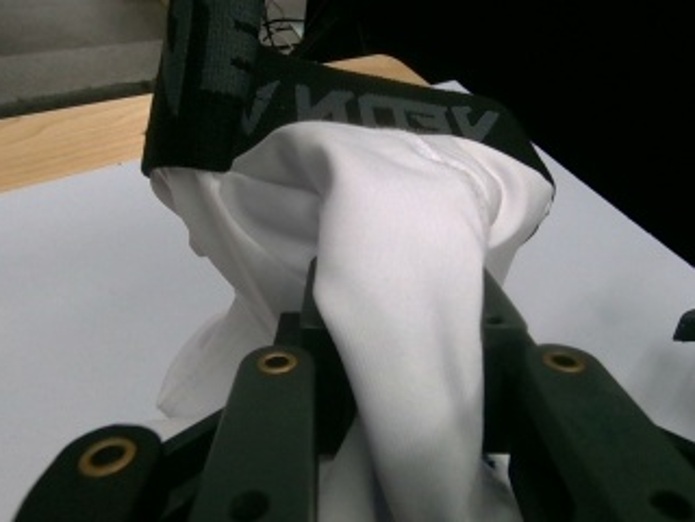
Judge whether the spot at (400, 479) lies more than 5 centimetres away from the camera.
Yes.
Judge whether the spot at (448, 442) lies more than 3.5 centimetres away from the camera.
Yes.
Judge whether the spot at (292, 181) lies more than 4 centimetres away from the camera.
Yes.
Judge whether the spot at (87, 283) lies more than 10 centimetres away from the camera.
Yes.
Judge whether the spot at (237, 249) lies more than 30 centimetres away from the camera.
No.
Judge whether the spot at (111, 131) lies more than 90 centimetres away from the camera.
No.
